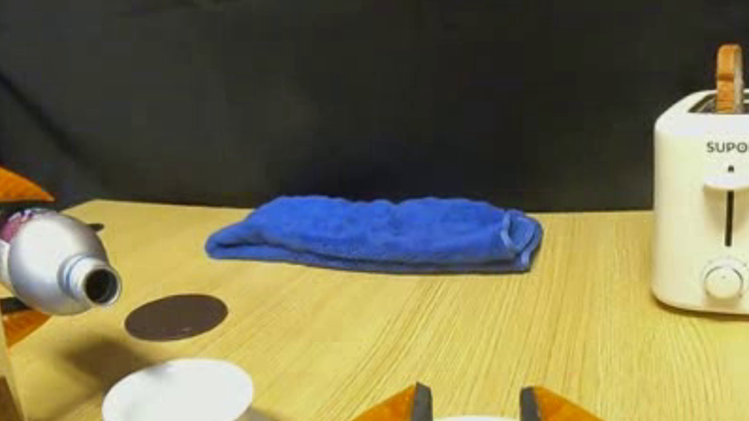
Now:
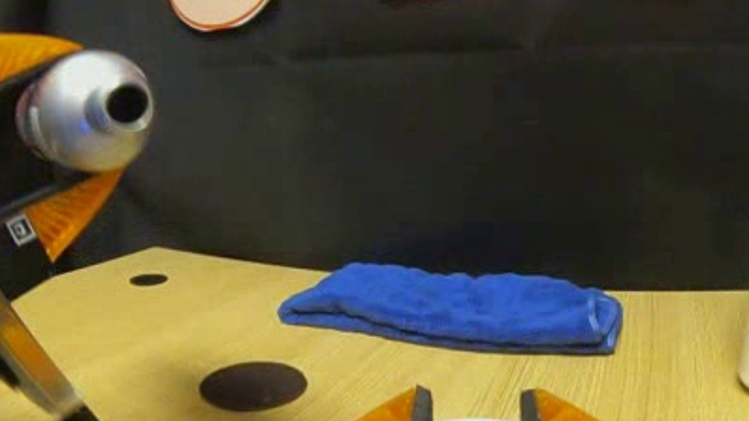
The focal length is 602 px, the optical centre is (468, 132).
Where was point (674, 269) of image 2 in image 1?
[587, 185]
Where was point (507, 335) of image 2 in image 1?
[422, 255]
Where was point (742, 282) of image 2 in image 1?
[649, 192]
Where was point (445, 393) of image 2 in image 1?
[358, 312]
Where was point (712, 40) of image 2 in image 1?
out of view
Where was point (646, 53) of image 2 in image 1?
out of view
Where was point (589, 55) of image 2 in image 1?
out of view
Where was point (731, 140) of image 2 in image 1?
[637, 55]
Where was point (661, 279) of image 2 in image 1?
[578, 197]
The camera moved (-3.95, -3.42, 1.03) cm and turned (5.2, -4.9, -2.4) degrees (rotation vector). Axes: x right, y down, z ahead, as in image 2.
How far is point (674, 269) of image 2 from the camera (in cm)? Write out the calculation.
Match in image 1: (587, 185)
Lens distortion: too large to triangulate
Estimated depth: about 61.3 cm
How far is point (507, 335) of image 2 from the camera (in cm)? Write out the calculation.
Match in image 1: (422, 255)
Lens distortion: too large to triangulate
Estimated depth: about 52.0 cm
